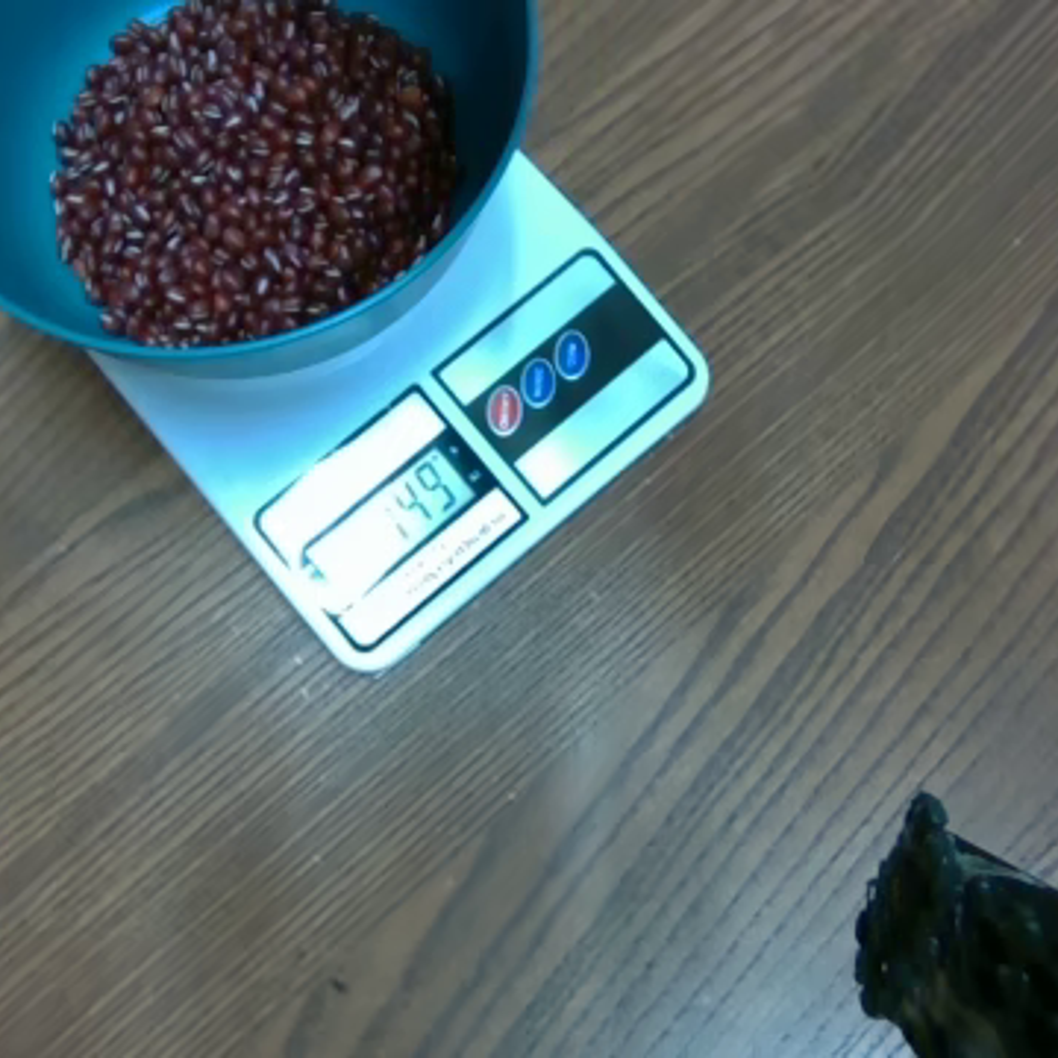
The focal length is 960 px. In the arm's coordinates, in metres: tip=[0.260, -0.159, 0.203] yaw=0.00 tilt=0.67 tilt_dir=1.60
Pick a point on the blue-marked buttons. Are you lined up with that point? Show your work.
Blue-marked buttons: pixel (539, 380)
Spot straight below the gripper: (444, 780)
Gap right in the picture ≈ 0.029 m
Gap up in the picture ≈ 0.125 m
Picture right, in the arm's axes = (cos(yaw), sin(yaw)) = (cos(0.00), sin(0.00)) = (1.000, 0.000)
Picture up, in the arm's axes = (-sin(yaw), cos(yaw)) = (0.000, 1.000)
Move = gap right * picture right + gap up * picture up = 0.029 * (1.000, 0.000) + 0.125 * (0.000, 1.000) = (0.029, 0.125) m
Target = tip + move = (0.260, -0.159) + (0.029, 0.125) = (0.289, -0.034) m
Distance to move = sqrt(0.029^2 + 0.125^2) = 0.128 m
Lined up (within 0.02 m)? 0.128 >= 0.02, so no
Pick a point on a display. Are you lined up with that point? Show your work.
Display: pixel (407, 515)
Spot straight below the gripper: (444, 780)
Gap right in the picture ≈ -0.013 m
Gap up in the picture ≈ 0.081 m
Picture right, in the arm's axes = (cos(yaw), sin(yaw)) = (cos(0.00), sin(0.00)) = (1.000, 0.000)
Picture up, in the arm's axes = (-sin(yaw), cos(yaw)) = (0.000, 1.000)
Move = gap right * picture right + gap up * picture up = -0.013 * (1.000, 0.000) + 0.081 * (0.000, 1.000) = (-0.013, 0.081) m
Target = tip + move = (0.260, -0.159) + (-0.013, 0.081) = (0.247, -0.078) m
Distance to move = sqrt((-0.013)^2 + 0.081^2) = 0.082 m
Lined up (within 0.02 m)? 0.082 >= 0.02, so no
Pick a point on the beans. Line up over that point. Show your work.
Beans: pixel (254, 163)
Spot straight below the gripper: (444, 780)
Gap right in the picture ≈ -0.056 m
Gap up in the picture ≈ 0.174 m
Picture right, in the arm's axes = (cos(yaw), sin(yaw)) = (cos(0.00), sin(0.00)) = (1.000, 0.000)
Picture up, in the arm's axes = (-sin(yaw), cos(yaw)) = (0.000, 1.000)
Move = gap right * picture right + gap up * picture up = -0.056 * (1.000, 0.000) + 0.174 * (0.000, 1.000) = (-0.056, 0.174) m
Target = tip + move = (0.260, -0.159) + (-0.056, 0.174) = (0.204, 0.015) m
Distance to move = sqrt((-0.056)^2 + 0.174^2) = 0.183 m
Lined up before the move (within 0.02 m)? 0.183 >= 0.02, so no
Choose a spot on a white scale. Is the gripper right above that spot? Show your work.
White scale: pixel (239, 442)
Spot straight below the gripper: (444, 780)
Gap right in the picture ≈ -0.065 m
Gap up in the picture ≈ 0.103 m
Picture right, in the arm's axes = (cos(yaw), sin(yaw)) = (cos(0.00), sin(0.00)) = (1.000, 0.000)
Picture up, in the arm's axes = (-sin(yaw), cos(yaw)) = (0.000, 1.000)
Move = gap right * picture right + gap up * picture up = -0.065 * (1.000, 0.000) + 0.103 * (0.000, 1.000) = (-0.065, 0.103) m
Target = tip + move = (0.260, -0.159) + (-0.065, 0.103) = (0.195, -0.056) m
Distance to move = sqrt((-0.065)^2 + 0.103^2) = 0.122 m
Lined up (within 0.02 m)? 0.122 >= 0.02, so no
